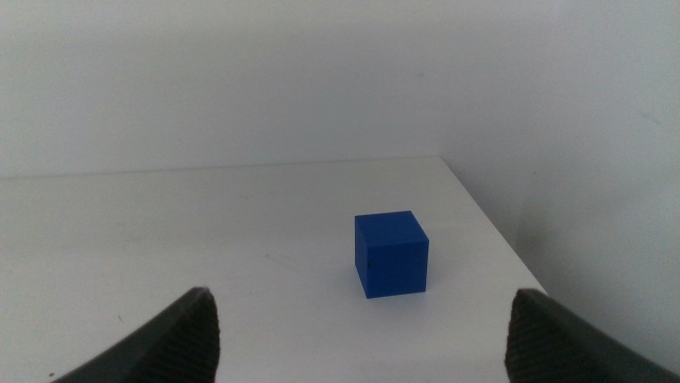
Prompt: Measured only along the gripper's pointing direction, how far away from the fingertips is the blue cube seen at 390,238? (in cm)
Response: The blue cube seen at 390,238: 24.8 cm.

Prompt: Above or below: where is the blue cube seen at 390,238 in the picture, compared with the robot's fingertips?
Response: In the picture, the blue cube seen at 390,238 is above the robot's fingertips.

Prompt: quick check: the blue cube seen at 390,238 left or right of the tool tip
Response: Looks like right.

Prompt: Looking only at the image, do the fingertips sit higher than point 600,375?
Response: Yes.

